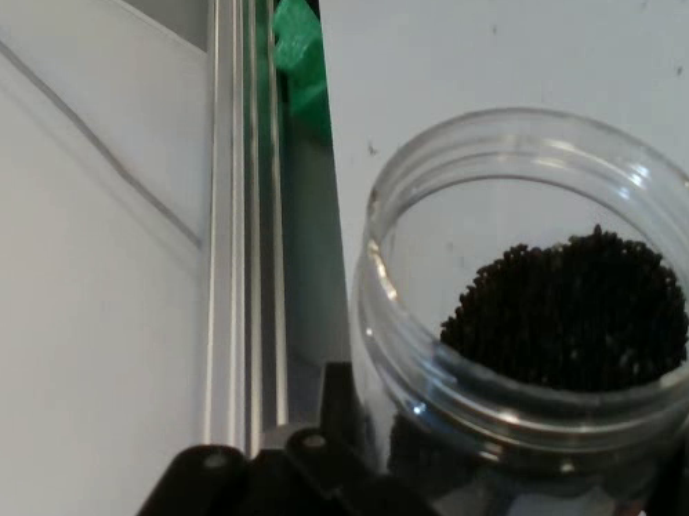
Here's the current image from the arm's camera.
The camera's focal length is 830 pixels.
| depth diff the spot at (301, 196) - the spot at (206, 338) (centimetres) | 20.7 |
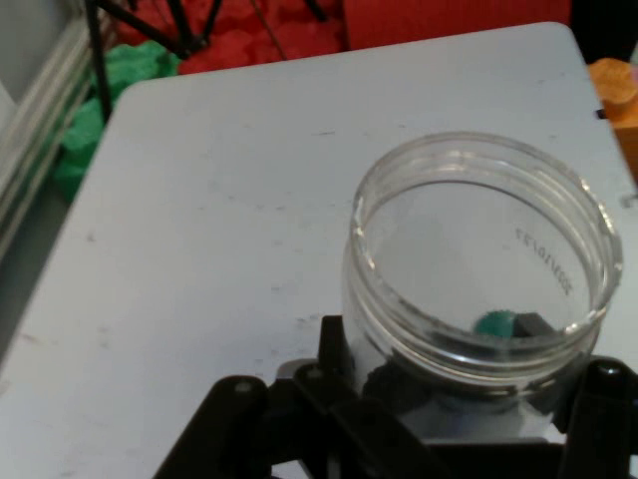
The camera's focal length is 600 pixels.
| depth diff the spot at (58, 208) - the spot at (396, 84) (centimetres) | 26.9 |
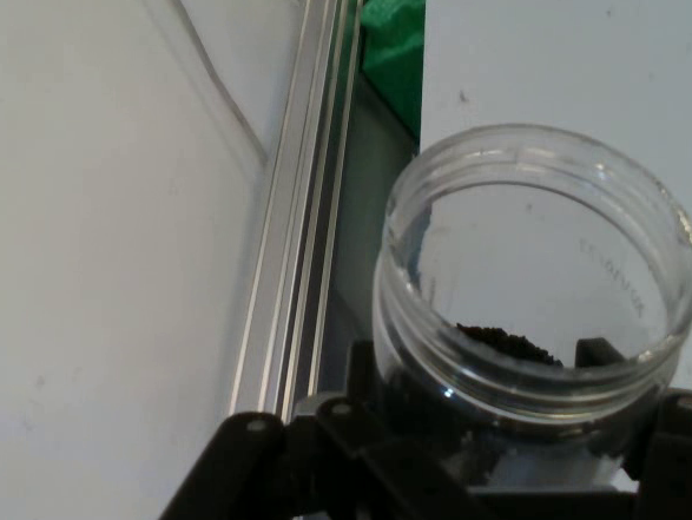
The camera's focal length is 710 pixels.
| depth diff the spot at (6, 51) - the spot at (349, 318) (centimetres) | -25.8 |
